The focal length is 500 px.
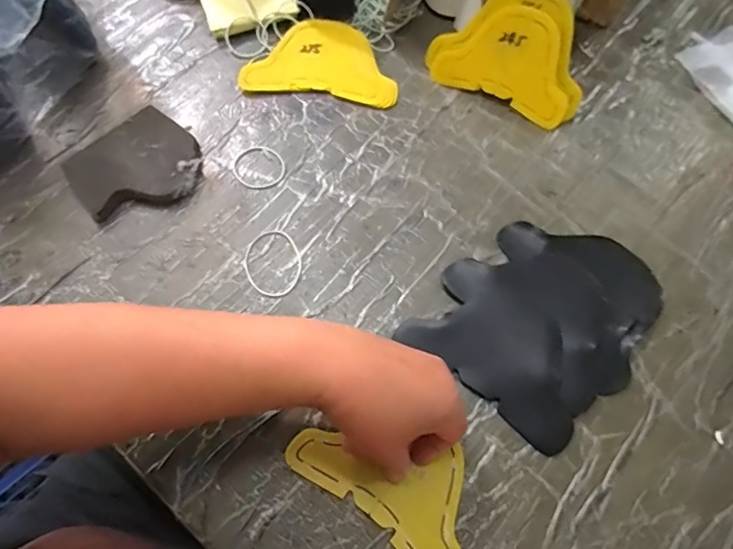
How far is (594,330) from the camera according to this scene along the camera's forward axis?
1.311 ft

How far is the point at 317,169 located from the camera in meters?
0.456

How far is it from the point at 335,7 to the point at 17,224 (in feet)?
1.182

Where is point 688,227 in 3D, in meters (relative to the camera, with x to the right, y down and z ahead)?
(0.270, -0.039, 0.445)

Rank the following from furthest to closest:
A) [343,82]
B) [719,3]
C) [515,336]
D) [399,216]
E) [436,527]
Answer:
1. [719,3]
2. [343,82]
3. [399,216]
4. [515,336]
5. [436,527]

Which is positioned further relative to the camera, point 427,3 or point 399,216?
point 427,3

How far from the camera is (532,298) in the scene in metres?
0.408

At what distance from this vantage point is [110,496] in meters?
0.402

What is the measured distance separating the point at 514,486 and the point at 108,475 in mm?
330

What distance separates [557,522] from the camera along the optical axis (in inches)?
14.00

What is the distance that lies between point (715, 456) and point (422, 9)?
0.471 m

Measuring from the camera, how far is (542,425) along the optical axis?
0.377 meters

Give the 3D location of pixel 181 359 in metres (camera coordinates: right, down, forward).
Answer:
(-0.100, 0.046, 0.264)

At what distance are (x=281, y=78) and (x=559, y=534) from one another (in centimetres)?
44.8

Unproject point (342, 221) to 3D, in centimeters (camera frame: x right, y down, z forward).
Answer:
(-2.2, -4.6, 43.7)

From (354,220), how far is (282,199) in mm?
67

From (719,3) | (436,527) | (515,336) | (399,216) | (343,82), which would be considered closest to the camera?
(436,527)

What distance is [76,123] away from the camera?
0.457 metres

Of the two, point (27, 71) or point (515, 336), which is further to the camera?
point (27, 71)

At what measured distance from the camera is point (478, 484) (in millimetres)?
361

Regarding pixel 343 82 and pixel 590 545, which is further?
pixel 343 82

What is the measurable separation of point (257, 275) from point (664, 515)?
0.342 metres

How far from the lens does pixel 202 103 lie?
0.477 meters
